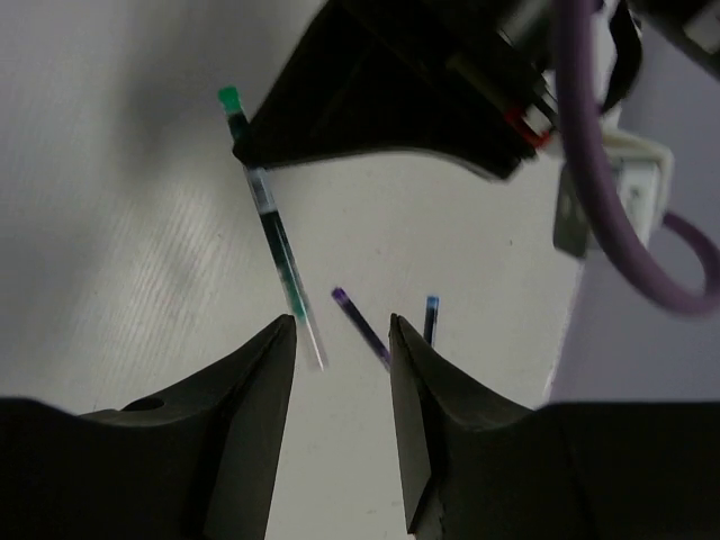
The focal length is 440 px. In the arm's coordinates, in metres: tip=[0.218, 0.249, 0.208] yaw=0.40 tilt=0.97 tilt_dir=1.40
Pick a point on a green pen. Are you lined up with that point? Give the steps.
Green pen: at (228, 96)
Going straight down, the gripper lands at: (175, 272)
Gap right in the image ≈ -0.003 m
Gap up in the image ≈ 0.093 m
Image right, in the arm's axes = (cos(yaw), sin(yaw)) = (cos(0.40), sin(0.40)) = (0.921, 0.389)
Image up, in the arm's axes = (-sin(yaw), cos(yaw)) = (-0.389, 0.921)
Move = gap right × image right + gap up × image up = -0.003 × (0.921, 0.389) + 0.093 × (-0.389, 0.921) = (-0.039, 0.084) m
Target = tip + move = (0.218, 0.249) + (-0.039, 0.084) = (0.179, 0.333) m
Distance to move = √((-0.039)² + 0.084²) = 0.093 m
Lined up (within 0.02 m)? 0.093 ≥ 0.02, so no
